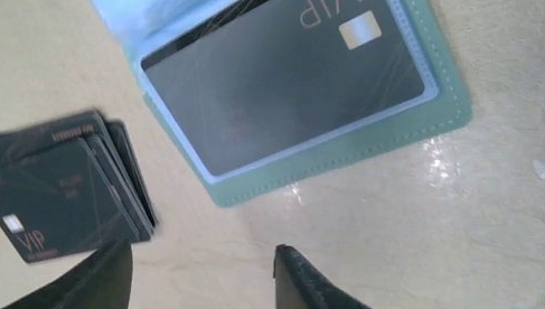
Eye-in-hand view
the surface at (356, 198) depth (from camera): 19 cm
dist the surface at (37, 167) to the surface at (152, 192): 6 cm
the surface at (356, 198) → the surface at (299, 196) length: 2 cm
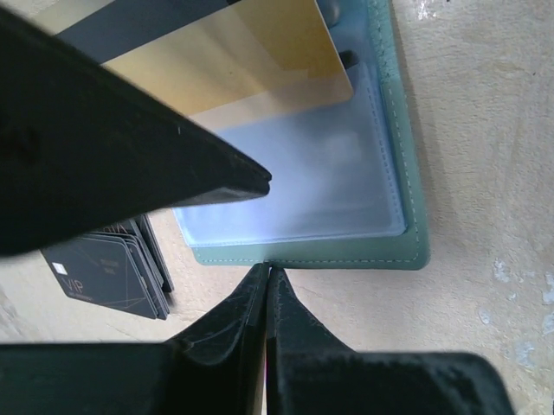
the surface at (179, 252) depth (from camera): 19 cm
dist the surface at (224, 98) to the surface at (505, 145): 8 cm
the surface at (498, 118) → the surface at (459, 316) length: 8 cm
